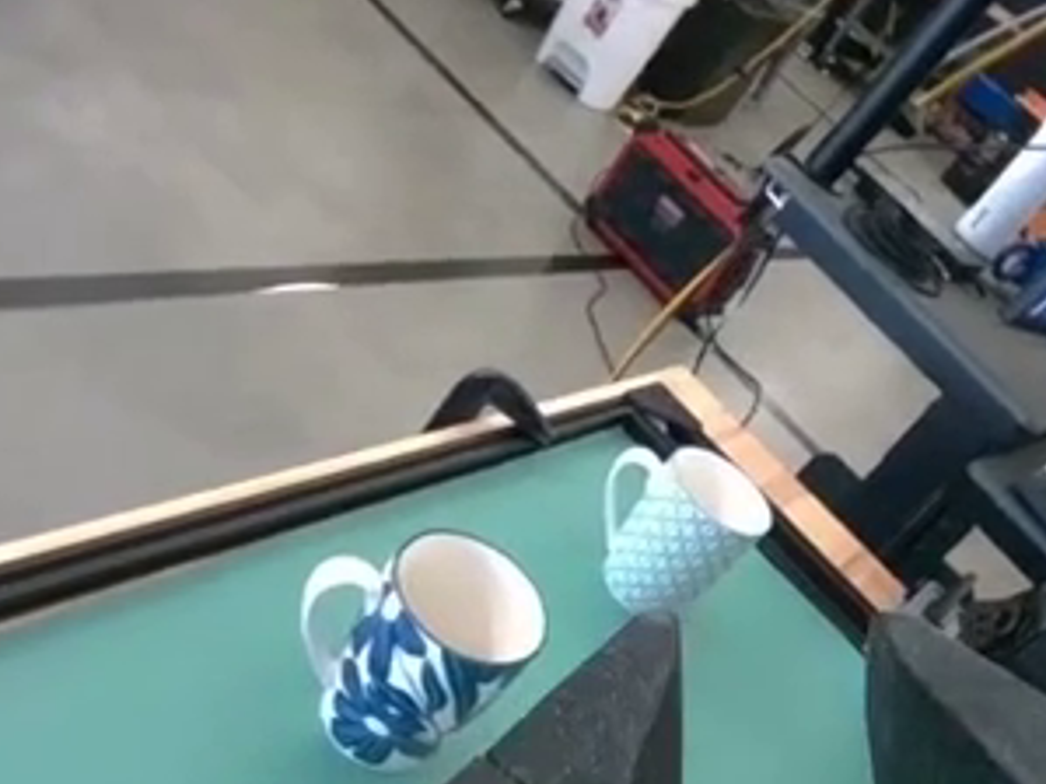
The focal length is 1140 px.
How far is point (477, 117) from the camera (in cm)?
352.2
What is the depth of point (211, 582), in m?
0.605
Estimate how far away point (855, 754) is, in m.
0.827
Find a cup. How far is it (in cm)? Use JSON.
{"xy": [449, 628], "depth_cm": 53.2}
